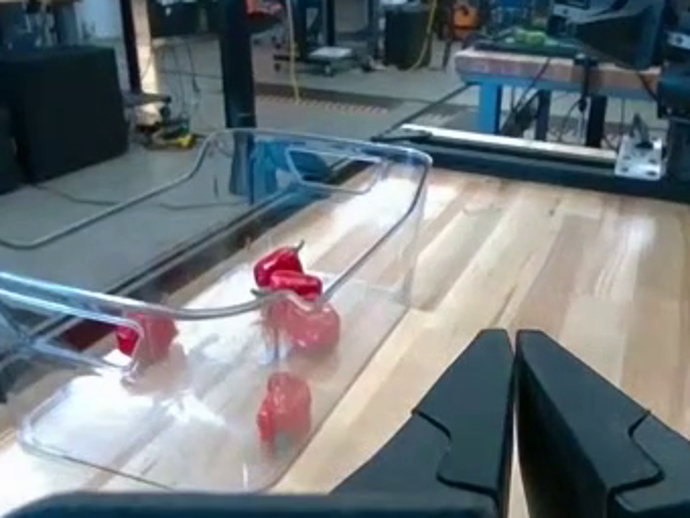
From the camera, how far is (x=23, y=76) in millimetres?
3215

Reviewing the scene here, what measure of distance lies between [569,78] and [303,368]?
1.509m

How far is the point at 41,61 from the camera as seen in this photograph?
128.92 inches

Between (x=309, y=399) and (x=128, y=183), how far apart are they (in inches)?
127.02

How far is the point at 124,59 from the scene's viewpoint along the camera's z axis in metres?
4.202

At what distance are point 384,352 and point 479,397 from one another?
0.345 meters

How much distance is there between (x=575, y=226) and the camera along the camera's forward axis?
60.2 cm

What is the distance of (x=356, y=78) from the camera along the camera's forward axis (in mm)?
5141

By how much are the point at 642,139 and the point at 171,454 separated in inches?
27.24

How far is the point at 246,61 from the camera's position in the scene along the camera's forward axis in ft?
10.608

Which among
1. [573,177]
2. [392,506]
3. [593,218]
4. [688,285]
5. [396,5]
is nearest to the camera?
[392,506]

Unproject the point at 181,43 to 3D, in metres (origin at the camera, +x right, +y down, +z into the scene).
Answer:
(-1.053, -1.426, 4.553)

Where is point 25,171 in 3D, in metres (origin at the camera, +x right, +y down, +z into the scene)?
(-1.478, -0.414, 3.369)

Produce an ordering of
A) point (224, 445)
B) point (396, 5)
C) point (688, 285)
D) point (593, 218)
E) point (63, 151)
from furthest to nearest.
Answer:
point (396, 5)
point (63, 151)
point (593, 218)
point (688, 285)
point (224, 445)

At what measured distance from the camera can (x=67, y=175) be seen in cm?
349.7

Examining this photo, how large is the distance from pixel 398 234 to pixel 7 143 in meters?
3.256

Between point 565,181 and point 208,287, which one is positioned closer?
point 208,287

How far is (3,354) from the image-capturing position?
323 millimetres

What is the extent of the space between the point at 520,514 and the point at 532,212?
40.0cm

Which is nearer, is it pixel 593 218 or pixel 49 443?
pixel 49 443

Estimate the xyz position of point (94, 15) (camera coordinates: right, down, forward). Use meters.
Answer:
(-1.420, -1.411, 4.050)

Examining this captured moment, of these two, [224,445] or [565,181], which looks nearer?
[224,445]

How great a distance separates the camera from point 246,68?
3.241 meters
